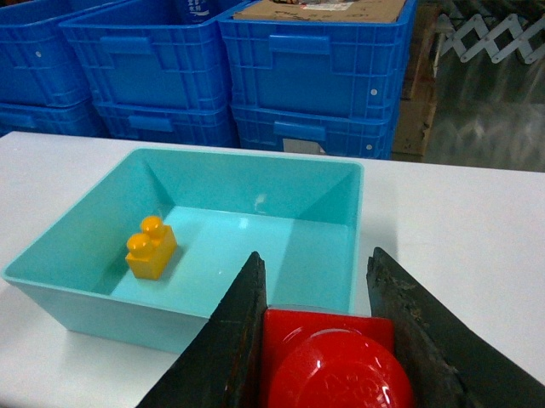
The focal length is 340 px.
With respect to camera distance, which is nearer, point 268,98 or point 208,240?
point 208,240

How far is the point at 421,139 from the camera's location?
1.006 meters

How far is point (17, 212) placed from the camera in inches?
21.86

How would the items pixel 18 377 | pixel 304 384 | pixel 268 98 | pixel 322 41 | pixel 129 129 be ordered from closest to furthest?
pixel 304 384, pixel 18 377, pixel 322 41, pixel 268 98, pixel 129 129

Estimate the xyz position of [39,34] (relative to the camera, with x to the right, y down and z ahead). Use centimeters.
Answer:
(-44.1, -33.9, 64.4)

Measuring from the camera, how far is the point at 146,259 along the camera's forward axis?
1.305ft

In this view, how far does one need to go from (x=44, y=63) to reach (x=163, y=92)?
0.783ft

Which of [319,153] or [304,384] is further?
[319,153]

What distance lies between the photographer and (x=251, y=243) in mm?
460

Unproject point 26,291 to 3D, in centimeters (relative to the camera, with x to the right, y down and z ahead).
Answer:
(-23.4, 7.2, 32.5)

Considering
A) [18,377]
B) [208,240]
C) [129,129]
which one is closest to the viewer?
[18,377]

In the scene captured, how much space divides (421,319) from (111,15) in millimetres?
914

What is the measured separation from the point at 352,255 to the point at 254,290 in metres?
0.263

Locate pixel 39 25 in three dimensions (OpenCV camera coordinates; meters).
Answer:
(-0.439, -0.353, 0.641)

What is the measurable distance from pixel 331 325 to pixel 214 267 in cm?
36.9

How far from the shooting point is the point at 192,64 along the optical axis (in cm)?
62.0

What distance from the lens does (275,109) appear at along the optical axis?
26.16 inches

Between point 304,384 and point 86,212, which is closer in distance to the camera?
point 304,384

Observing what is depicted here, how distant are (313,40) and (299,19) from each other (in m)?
0.062

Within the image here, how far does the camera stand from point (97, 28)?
626 mm

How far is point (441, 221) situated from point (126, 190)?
1.411 feet

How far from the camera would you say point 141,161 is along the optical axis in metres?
0.480

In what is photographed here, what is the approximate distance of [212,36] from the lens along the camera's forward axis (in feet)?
1.989
